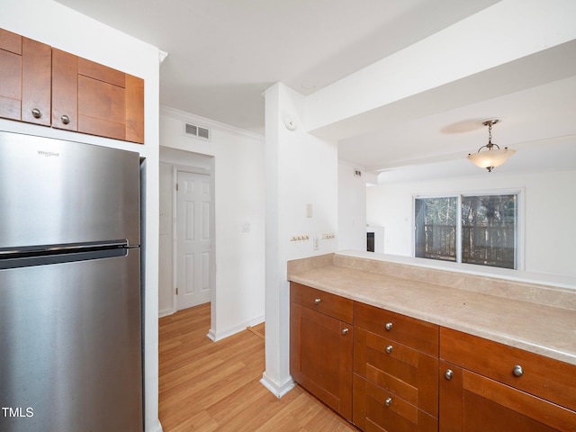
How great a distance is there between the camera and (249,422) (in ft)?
5.04

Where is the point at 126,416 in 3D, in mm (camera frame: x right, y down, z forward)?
(-843, 1045, 1197)

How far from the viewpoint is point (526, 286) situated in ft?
4.15

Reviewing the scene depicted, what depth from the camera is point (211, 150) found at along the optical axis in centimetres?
255

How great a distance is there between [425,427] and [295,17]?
7.22 feet

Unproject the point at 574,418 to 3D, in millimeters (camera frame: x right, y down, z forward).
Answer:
(1001, 705, 801)

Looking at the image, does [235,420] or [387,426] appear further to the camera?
[235,420]

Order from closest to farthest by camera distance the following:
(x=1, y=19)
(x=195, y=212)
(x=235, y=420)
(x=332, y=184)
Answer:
(x=1, y=19), (x=235, y=420), (x=332, y=184), (x=195, y=212)

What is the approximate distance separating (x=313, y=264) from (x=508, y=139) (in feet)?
10.6

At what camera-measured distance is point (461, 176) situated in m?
5.90

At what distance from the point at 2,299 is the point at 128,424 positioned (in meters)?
0.87

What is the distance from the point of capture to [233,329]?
2707 mm

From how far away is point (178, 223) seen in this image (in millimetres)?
3309

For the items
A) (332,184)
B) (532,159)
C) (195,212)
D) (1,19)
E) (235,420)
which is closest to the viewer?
(1,19)

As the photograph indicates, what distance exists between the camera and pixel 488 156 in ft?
8.46

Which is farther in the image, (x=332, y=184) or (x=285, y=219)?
(x=332, y=184)

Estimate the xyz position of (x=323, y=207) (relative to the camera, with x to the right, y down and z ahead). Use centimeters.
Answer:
(33, -8, 214)

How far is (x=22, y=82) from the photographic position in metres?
1.03

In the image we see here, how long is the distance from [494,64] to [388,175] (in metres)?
5.00

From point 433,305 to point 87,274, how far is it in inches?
68.2

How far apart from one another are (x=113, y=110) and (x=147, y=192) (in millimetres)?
468

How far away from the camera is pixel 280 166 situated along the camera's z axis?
180 cm

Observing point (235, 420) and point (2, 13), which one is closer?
point (2, 13)
